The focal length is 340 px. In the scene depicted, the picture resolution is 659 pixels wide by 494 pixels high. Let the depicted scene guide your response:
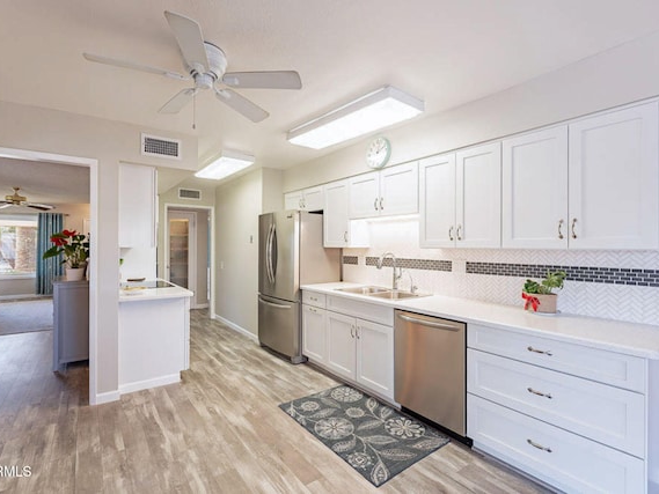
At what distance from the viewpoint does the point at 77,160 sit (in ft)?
9.29

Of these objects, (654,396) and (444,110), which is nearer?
(654,396)

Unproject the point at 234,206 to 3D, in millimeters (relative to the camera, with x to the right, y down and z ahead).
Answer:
(-1556, -662, 5478)

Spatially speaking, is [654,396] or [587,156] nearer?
[654,396]

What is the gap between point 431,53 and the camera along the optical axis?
2027mm

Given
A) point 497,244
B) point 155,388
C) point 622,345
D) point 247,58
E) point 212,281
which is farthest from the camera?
point 212,281

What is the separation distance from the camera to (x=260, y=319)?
178 inches

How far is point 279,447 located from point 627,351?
2.08 metres

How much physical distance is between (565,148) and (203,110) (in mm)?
2670

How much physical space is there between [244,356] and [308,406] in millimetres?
1539

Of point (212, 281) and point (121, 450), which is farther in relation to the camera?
point (212, 281)

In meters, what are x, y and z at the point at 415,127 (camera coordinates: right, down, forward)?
(0.77, -1.08, 3.11)

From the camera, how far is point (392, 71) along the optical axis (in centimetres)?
222

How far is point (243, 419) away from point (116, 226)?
201cm

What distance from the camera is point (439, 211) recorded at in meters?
2.88

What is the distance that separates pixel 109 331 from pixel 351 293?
2.25 meters

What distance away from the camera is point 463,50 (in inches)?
78.7

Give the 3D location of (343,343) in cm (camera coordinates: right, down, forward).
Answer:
(13, 95, 336)

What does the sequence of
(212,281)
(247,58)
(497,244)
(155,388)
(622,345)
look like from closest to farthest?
(622,345) < (247,58) < (497,244) < (155,388) < (212,281)

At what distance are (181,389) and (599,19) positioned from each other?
4.04 metres

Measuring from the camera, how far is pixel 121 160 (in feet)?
9.99

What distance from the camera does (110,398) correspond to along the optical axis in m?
2.95

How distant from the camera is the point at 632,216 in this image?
194 cm
